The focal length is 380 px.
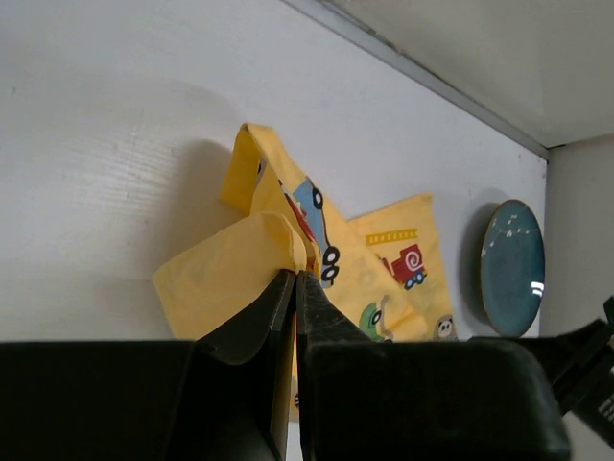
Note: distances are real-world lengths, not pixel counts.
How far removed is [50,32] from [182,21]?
96mm

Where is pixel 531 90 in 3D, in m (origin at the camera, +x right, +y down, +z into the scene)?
(0.332, -0.217, 0.555)

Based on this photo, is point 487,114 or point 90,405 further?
point 487,114

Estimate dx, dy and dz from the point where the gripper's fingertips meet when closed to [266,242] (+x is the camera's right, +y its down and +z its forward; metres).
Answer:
(-0.016, -0.013, 0.042)

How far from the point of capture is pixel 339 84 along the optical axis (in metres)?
0.402

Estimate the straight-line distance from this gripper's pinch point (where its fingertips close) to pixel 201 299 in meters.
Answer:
0.104

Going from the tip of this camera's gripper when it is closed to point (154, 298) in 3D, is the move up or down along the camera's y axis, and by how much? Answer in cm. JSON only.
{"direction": "down", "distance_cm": 3.1}

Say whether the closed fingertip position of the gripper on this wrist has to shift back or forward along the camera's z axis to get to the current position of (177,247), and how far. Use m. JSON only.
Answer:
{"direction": "forward", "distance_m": 0.144}

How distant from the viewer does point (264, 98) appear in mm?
345

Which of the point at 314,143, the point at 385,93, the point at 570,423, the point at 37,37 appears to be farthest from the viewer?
the point at 570,423

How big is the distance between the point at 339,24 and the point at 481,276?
374mm

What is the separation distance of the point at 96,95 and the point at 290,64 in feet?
0.589

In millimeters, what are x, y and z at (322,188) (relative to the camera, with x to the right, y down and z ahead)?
(13, -48, 383)

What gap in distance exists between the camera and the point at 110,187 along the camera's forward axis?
265 millimetres

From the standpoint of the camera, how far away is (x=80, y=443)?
0.095 feet

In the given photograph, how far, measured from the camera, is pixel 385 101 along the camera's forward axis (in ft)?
1.460

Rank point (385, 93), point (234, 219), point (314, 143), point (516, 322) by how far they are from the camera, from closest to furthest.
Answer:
point (234, 219)
point (314, 143)
point (385, 93)
point (516, 322)

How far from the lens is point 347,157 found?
0.406 metres

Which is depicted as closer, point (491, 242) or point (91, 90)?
point (91, 90)

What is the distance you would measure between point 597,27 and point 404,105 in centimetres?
22.1

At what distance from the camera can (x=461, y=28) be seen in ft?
1.423

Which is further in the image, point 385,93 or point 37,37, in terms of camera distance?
point 385,93

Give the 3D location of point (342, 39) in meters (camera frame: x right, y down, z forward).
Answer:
(0.035, -0.214, 0.407)

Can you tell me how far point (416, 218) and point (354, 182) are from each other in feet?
0.373

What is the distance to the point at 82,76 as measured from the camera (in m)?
0.256

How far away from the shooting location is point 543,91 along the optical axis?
556 mm

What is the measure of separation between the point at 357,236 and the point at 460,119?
293 millimetres
